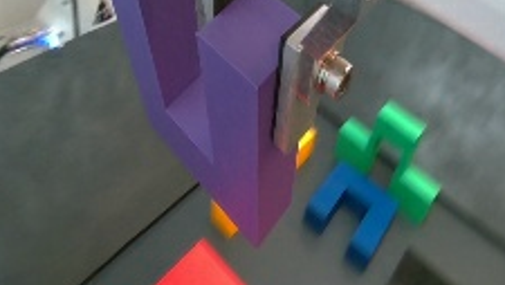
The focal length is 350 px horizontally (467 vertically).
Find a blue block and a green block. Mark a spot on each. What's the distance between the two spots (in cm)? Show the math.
Blue block: at (344, 185), depth ~ 52.4 cm
Green block: at (355, 146), depth ~ 56.8 cm
Difference in the image plane ~ 5.5 cm
Depth difference = 56.8 - 52.4 = 4.4 cm
Straight-line distance = sqrt(difference in the image plane**2 + depth difference**2) = sqrt(5.5**2 + 4.4**2) = 7.0 cm
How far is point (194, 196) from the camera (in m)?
0.527
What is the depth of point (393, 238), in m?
0.514
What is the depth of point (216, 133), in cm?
16.2
